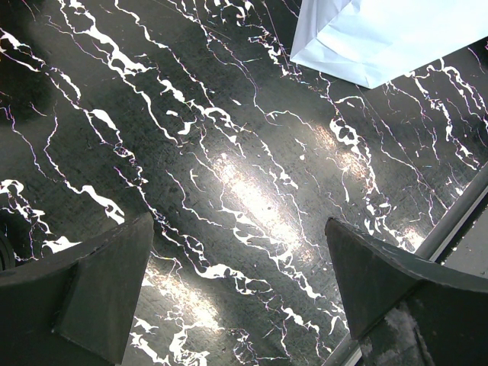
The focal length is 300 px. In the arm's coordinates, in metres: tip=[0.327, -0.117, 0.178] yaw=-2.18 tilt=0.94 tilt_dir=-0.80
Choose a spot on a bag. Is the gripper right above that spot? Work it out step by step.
Bag: pixel (364, 42)
Where the gripper would land: (201, 211)
Offset right in the picture ≈ 0.134 m
Offset up in the picture ≈ 0.158 m
Picture right, in the arm's axes = (cos(yaw), sin(yaw)) = (cos(-2.18), sin(-2.18)) = (-0.572, -0.820)
Picture up, in the arm's axes = (-sin(yaw), cos(yaw)) = (0.820, -0.572)
Move = offset right · picture right + offset up · picture up = 0.134 · (-0.572, -0.820) + 0.158 · (0.820, -0.572) = (0.053, -0.200) m
Goal = tip + move = (0.327, -0.117) + (0.053, -0.200) = (0.380, -0.317) m
Length of the move = √(0.053² + (-0.200)²) = 0.207 m
Lined up (within 0.02 m)? 0.207 ≥ 0.02, so no
